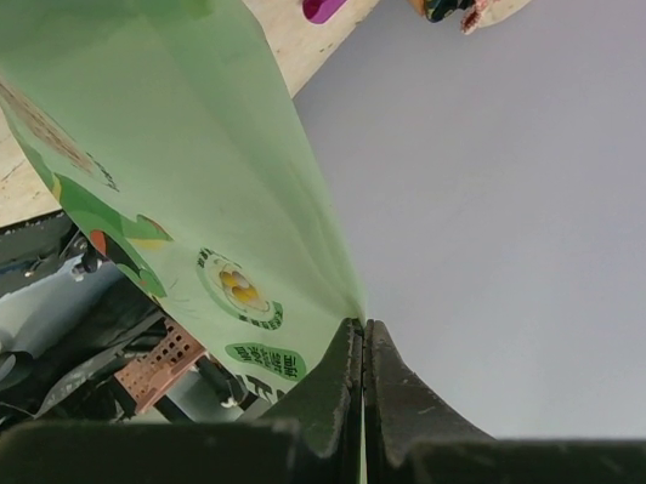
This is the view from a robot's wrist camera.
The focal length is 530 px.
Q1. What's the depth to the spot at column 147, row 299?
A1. That's 32.6 in.

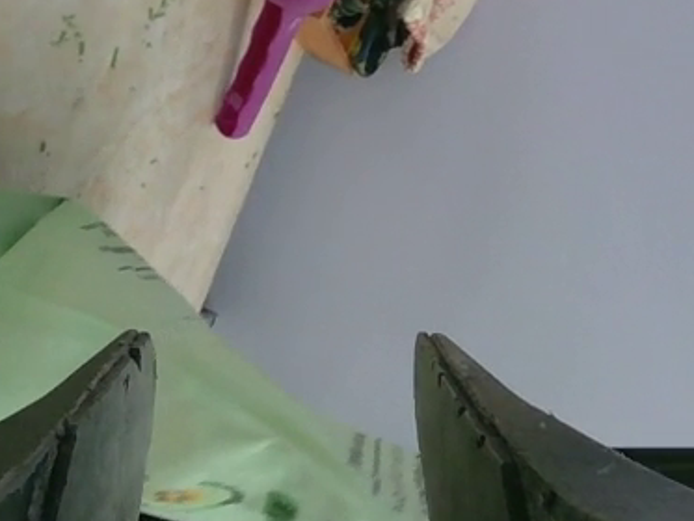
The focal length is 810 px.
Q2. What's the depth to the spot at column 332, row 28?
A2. That's 23.9 in.

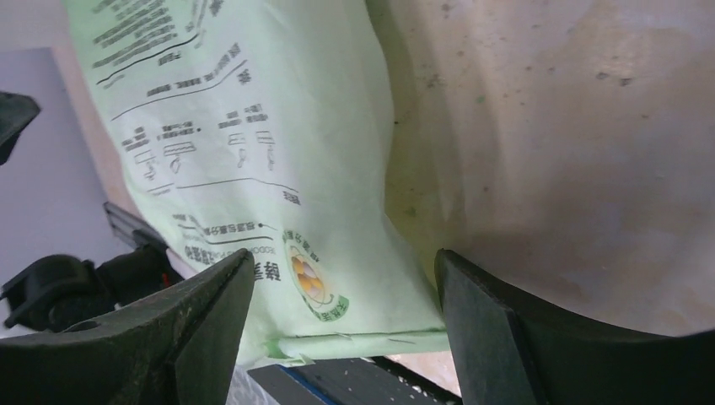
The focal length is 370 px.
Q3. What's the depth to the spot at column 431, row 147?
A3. That's 5.4 in.

